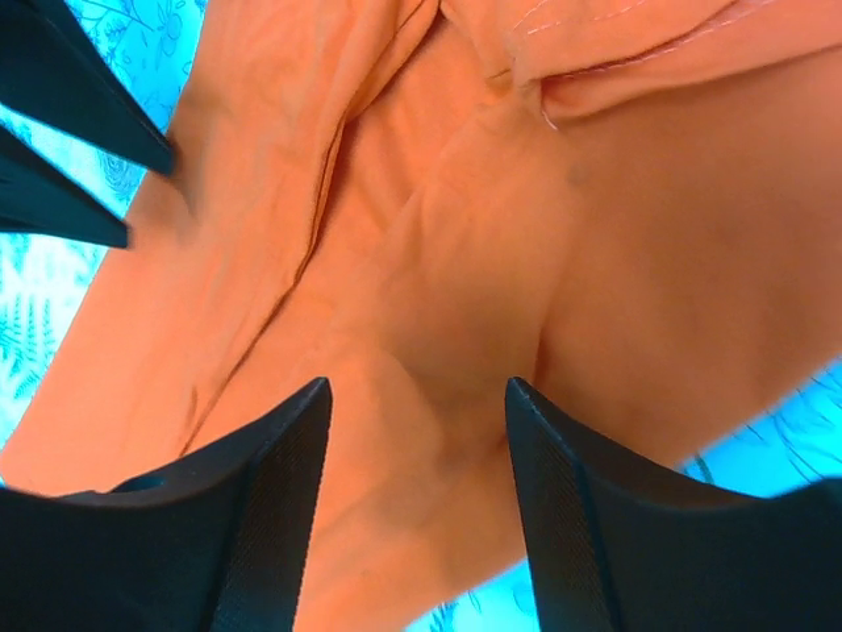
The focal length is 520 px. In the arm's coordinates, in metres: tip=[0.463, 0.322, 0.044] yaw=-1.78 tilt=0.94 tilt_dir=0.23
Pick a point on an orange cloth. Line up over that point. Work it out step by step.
Orange cloth: pixel (428, 200)
Going straight down, the gripper lands at: (447, 378)
Error right in the image ≈ -0.006 m
Error up in the image ≈ 0.057 m
Image right, in the arm's axes = (cos(yaw), sin(yaw)) = (cos(-1.78), sin(-1.78)) = (-0.208, -0.978)
Image up, in the arm's axes = (-sin(yaw), cos(yaw)) = (0.978, -0.208)
Move = error right · image right + error up · image up = -0.006 · (-0.208, -0.978) + 0.057 · (0.978, -0.208) = (0.057, -0.006) m
New position = tip + move = (0.463, 0.322) + (0.057, -0.006) = (0.520, 0.316) m
Length of the move = √(0.057² + (-0.006)²) = 0.057 m
Already lined up (within 0.02 m)? 0.057 ≥ 0.02, so no
